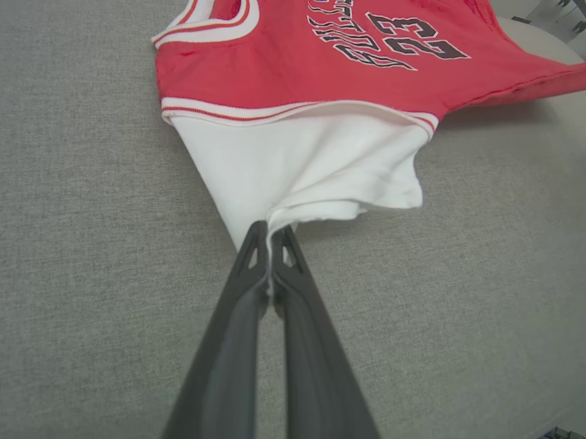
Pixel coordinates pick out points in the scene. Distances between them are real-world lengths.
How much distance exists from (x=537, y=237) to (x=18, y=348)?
35.2cm

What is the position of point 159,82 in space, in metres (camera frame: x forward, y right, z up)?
(0.179, -0.086, 0.088)

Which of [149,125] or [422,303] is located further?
[422,303]

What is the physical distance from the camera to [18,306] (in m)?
0.123

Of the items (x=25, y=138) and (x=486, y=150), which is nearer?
(x=25, y=138)

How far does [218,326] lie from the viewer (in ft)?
0.211

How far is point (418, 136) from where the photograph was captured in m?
0.177

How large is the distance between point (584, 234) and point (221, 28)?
362mm

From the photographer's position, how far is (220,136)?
16.2 cm

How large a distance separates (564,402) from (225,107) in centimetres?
31.4

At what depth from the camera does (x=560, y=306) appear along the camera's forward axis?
244mm

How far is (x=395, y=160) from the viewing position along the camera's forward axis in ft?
0.539

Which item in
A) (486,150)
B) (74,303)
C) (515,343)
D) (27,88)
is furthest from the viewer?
(486,150)

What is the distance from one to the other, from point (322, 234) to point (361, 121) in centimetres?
7.1

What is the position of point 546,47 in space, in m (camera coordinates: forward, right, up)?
(0.482, 0.399, 0.272)

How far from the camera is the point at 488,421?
0.634 ft

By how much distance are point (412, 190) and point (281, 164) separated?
7.1 cm

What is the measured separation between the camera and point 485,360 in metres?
0.205

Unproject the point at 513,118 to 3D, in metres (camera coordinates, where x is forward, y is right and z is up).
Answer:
(0.315, 0.221, 0.102)

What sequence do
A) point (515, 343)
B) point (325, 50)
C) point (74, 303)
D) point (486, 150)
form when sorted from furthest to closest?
point (486, 150) → point (325, 50) → point (515, 343) → point (74, 303)

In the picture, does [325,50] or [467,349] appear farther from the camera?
[325,50]

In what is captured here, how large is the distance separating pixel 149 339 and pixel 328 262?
10.7cm

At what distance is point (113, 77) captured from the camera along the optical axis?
0.184m
